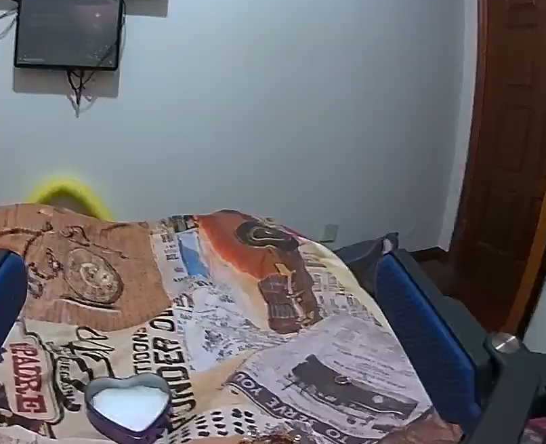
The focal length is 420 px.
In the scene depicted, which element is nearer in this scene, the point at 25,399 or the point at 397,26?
the point at 25,399

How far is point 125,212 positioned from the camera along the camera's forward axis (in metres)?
1.627

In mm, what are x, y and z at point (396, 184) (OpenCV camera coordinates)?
(670, -178, 2178)

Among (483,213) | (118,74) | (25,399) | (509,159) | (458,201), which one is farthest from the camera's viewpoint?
(458,201)

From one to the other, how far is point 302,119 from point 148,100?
27.03 inches

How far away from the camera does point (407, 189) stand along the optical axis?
2.225 meters

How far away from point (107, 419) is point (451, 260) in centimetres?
234.7

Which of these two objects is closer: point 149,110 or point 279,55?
point 149,110

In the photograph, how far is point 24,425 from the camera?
14.46 inches

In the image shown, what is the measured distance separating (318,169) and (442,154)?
0.854 metres

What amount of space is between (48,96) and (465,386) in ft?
5.312

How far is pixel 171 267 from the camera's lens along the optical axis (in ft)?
3.057

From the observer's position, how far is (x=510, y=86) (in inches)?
72.99

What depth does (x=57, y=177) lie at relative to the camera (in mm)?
1464

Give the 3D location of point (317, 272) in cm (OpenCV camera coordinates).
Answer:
(9.9, 11.3, 91.5)

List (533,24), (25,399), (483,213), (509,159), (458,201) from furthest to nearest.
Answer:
(458,201), (483,213), (509,159), (533,24), (25,399)

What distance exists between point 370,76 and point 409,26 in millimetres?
383

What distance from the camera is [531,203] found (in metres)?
1.807

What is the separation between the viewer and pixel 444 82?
2111 millimetres

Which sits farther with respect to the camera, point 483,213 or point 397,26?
point 483,213

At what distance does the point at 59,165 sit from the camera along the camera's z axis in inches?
57.14

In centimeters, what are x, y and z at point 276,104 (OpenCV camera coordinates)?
(1.9, -49.9, 173.7)

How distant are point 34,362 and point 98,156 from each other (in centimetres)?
119.7
